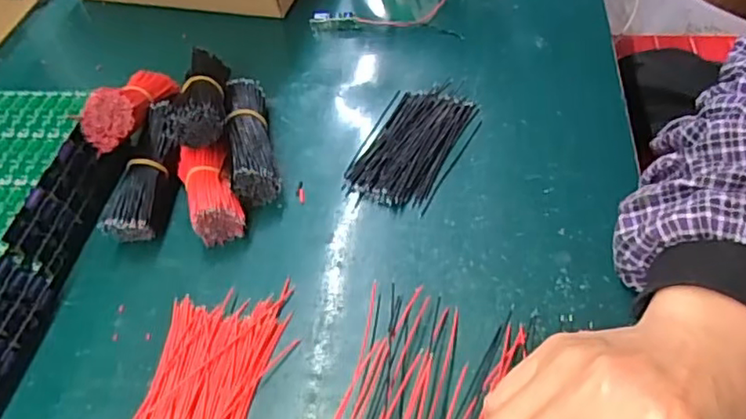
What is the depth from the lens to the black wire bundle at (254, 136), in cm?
42.9
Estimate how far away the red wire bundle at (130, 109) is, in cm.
43.3
